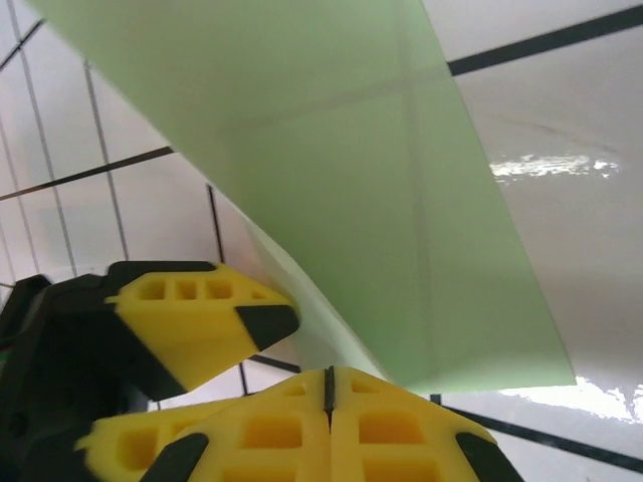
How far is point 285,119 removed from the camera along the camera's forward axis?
0.141 metres

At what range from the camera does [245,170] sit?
16.0 cm

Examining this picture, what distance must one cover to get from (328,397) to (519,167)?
7.1 cm

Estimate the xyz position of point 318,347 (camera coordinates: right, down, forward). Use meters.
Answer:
(-0.001, 0.040, 0.155)

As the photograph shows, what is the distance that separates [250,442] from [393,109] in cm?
9.3

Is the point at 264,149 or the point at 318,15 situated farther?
the point at 264,149

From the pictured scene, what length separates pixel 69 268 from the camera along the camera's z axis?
1.049ft

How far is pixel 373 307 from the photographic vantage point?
0.134 meters

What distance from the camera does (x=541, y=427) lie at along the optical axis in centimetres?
10.7

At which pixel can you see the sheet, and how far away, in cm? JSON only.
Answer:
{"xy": [382, 231], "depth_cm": 12.5}

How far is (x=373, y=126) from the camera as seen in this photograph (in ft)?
0.392

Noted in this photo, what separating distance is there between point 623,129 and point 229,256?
14.5 centimetres

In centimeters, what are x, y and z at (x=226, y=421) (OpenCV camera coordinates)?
(-1.6, 3.0, 6.8)

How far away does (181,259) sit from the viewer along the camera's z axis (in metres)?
0.206

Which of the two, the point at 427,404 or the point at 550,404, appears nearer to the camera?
the point at 427,404

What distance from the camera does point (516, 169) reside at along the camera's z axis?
9.7cm
